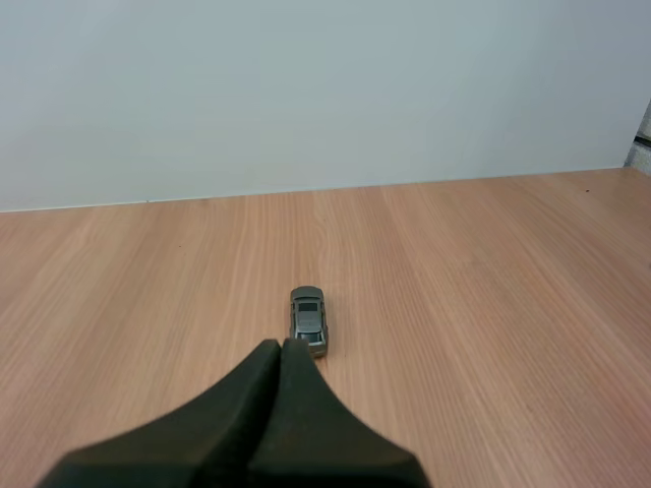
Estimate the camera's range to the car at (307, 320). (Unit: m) 0.275 m.
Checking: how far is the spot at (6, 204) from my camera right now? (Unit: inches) 18.4 in.
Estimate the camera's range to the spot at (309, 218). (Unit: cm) 43.3 cm.
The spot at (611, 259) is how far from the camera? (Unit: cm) 35.4 cm.
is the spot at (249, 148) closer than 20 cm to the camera Nope.
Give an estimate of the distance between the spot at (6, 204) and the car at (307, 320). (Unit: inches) 17.0 in.
